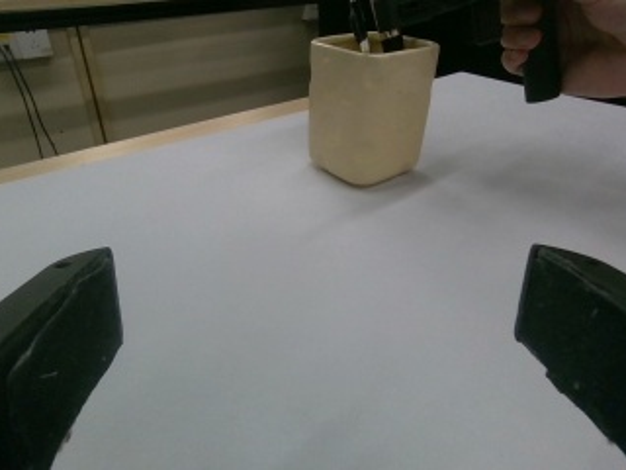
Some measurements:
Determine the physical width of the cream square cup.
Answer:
I'd put it at 97 millimetres.
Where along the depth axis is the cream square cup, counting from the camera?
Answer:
It's roughly 319 millimetres from the lens.
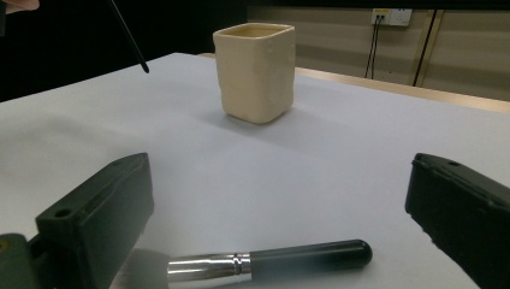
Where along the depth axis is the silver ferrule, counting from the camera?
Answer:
It's roughly 161 millimetres from the lens.
